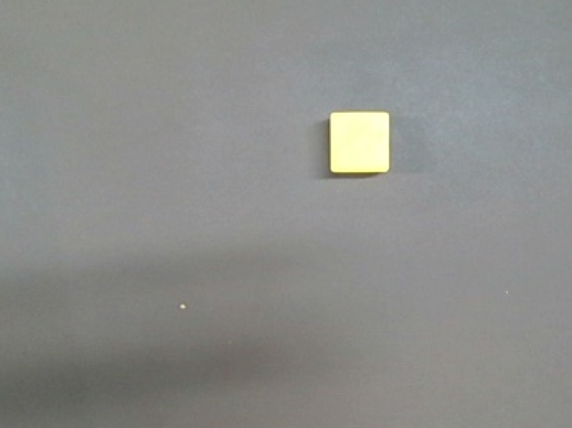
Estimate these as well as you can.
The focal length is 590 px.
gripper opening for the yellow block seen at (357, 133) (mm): 49
